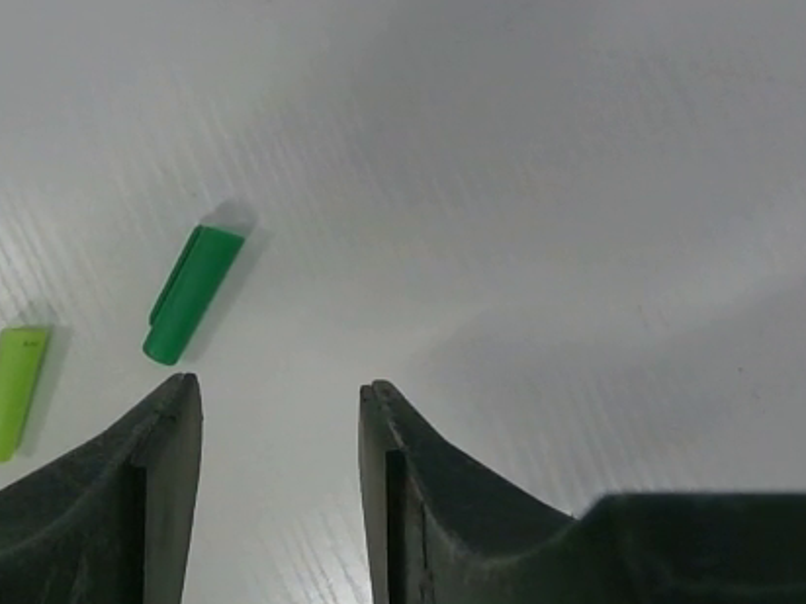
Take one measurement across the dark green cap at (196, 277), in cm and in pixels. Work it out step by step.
Physical span ≈ 4.0 cm
Edge pixels: (155, 358), (222, 230)
Apparent span = √((222 − 155)² + (358 − 230)²) = 144 px
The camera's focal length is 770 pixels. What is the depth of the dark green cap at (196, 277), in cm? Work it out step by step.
Depth = focal length × physical span / apparent span = 770 × 4.0 / 144 = 21.4 cm
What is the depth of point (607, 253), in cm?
19.7
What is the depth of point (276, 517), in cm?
21.9
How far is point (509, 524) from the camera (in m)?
0.079
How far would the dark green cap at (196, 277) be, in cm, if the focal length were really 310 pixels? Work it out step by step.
Depth = focal length × physical span / apparent span = 310 × 4.0 / 144 = 8.6 cm
